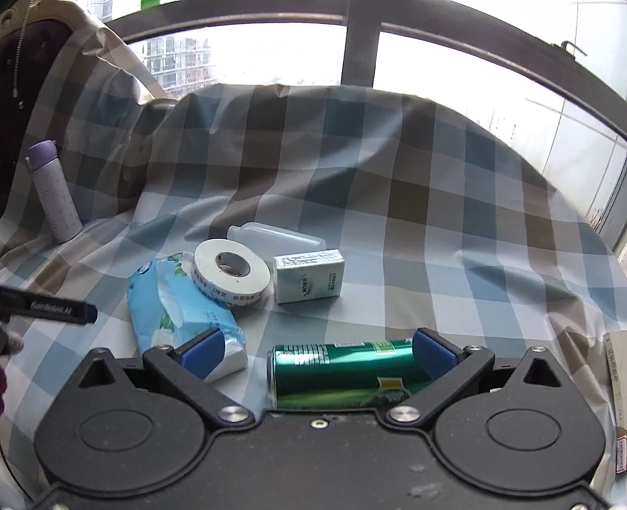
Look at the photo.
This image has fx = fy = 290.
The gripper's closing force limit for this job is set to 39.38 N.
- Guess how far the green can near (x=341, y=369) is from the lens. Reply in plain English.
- Maybe 21.2 cm.
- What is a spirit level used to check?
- Whether a surface is level or plumb
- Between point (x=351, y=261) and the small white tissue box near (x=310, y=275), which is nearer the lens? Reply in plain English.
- The small white tissue box near (x=310, y=275).
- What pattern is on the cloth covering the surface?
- Checkered
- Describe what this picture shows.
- A black gripper with blue pads is at a green can on a cloth-covered surface, with a roll of tape, a small white box, a blue packet and a purple-capped bottle nearby and windows behind.
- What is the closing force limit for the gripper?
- The gripper's closing force limit is 39.38 N.
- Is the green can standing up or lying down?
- Lying on its side
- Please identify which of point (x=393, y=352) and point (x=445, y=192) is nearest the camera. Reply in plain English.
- It looks like point (x=393, y=352) is nearer.
